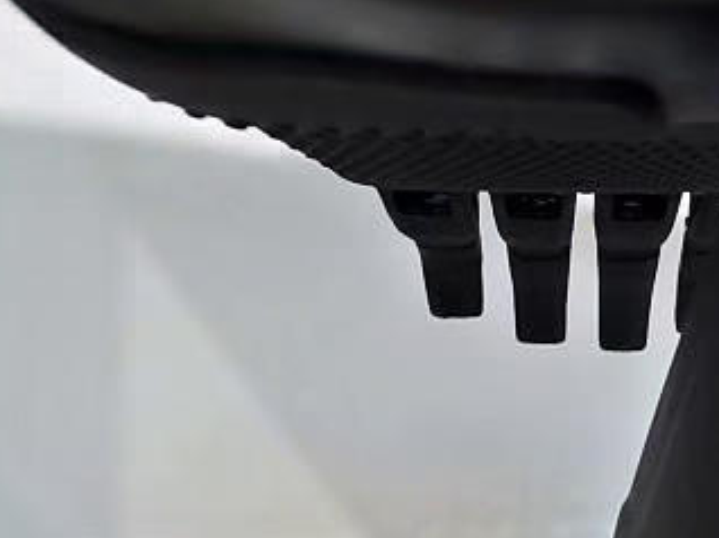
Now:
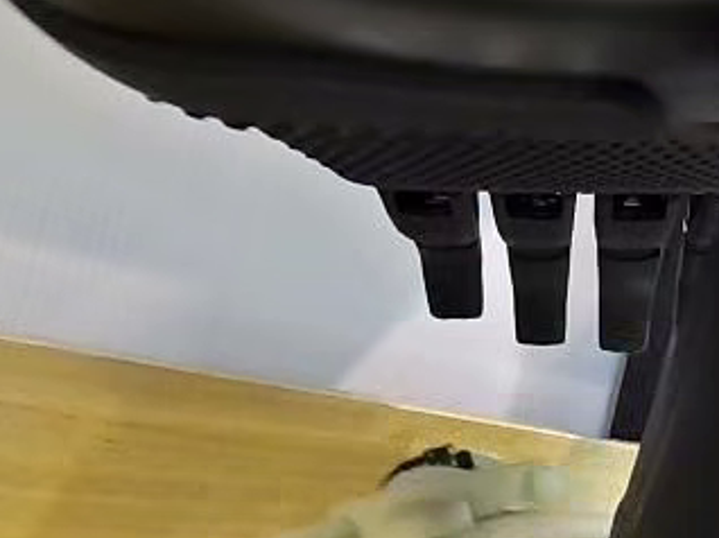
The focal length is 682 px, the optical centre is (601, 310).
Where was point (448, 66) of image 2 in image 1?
on the gripper
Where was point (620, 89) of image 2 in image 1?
on the gripper
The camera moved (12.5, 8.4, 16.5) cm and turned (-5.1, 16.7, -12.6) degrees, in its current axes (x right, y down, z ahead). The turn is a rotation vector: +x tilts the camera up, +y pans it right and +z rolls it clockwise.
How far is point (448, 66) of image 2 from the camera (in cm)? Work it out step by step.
Same point in image 1: it moves with the camera, so can't triangulate
Estimated depth ≈ 6.1 cm
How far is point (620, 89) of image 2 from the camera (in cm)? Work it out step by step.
Same point in image 1: it moves with the camera, so can't triangulate
Estimated depth ≈ 6.2 cm
